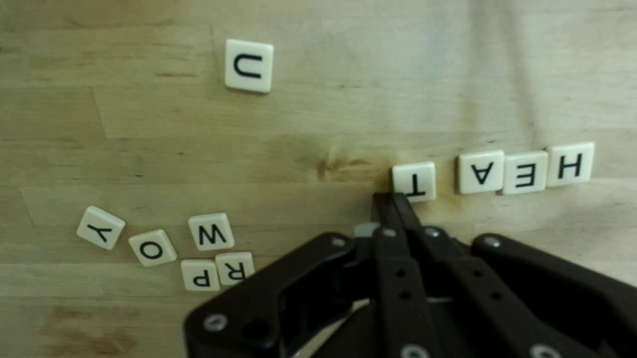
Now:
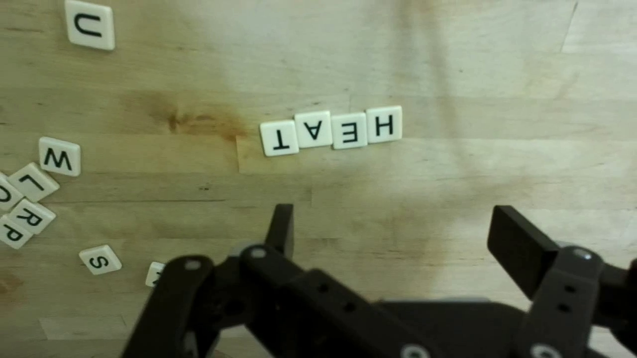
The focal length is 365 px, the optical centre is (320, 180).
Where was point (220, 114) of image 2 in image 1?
[377, 158]
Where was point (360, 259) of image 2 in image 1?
hidden
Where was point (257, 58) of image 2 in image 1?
[429, 93]
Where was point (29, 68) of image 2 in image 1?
[175, 116]
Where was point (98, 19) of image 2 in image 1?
[260, 58]
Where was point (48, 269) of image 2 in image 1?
[165, 329]
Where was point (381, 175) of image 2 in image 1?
[560, 222]
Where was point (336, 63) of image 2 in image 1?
[524, 94]
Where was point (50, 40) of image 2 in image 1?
[201, 84]
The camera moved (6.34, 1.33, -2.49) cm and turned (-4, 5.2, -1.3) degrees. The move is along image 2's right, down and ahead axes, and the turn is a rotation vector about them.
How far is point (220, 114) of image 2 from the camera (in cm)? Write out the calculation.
In image 1: (377, 158)
Lens distortion: small
With the camera's turn undone = (377, 158) rotated by (4, -5.2, 1.3) degrees = (344, 134)
Shift in x = 344 - 220 = 124 px
Pixels from centre = 344 - 320 = 24 px
Depth = (focal length * move right - pixels from centre * move ahead) / shift = (365 * 6.34 - 24 * (-2.49)) / 124 = (2314.1 - (-59.76)) / 124 = 2373.86 / 124 = 19.1 cm
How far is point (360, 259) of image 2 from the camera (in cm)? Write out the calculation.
In image 1: hidden, so can't triangulate
Estimated depth ~ 24.3 cm
